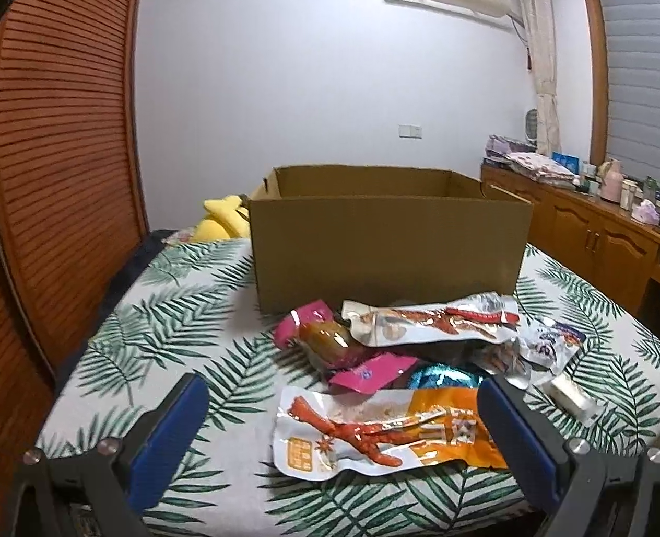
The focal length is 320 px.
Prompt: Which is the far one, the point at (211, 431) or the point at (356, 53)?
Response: the point at (356, 53)

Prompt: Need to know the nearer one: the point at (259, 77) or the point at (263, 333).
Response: the point at (263, 333)

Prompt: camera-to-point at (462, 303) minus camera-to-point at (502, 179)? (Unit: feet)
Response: -5.5 feet

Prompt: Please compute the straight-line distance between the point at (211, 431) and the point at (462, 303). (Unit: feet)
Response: 0.8 feet

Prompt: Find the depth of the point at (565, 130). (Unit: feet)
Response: 5.3 feet

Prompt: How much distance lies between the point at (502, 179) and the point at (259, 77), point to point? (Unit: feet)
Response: 5.8 feet

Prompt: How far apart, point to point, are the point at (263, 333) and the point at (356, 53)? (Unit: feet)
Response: 6.9 feet

